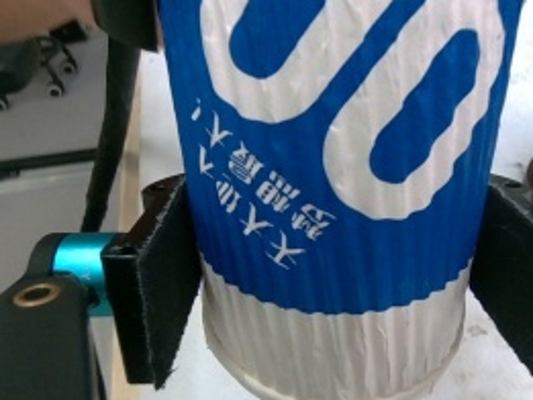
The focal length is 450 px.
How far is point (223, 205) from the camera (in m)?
0.080
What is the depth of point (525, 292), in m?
0.084
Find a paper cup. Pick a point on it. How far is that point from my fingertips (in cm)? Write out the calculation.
Where the fingertips would meet: at (331, 253), depth ~ 11.2 cm
Paper cup: at (340, 80), depth ~ 6.5 cm
Ahead = object depth - fingertip depth = 6.5 - 11.2 = -4.7 cm
Right of the fingertips ~ -0.2 cm
Down from the fingertips ~ -2.8 cm
Total distance = sqrt(ahead**2 + right**2 + down**2) = sqrt((-4.7)**2 + (-0.2)**2 + (-2.8)**2) = 5.5 cm
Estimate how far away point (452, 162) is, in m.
0.074
